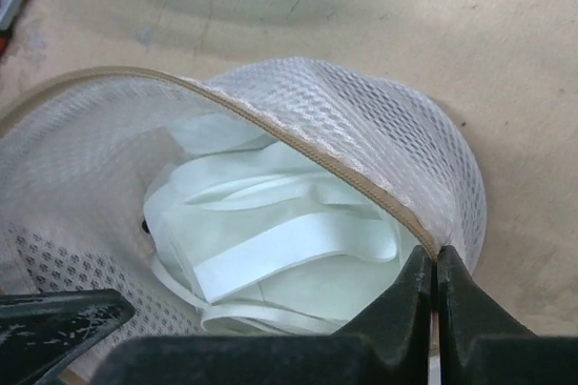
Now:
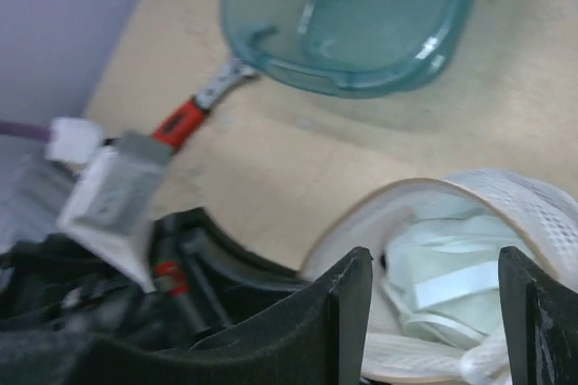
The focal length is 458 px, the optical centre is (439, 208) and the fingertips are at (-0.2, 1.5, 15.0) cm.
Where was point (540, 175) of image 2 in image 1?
[489, 66]
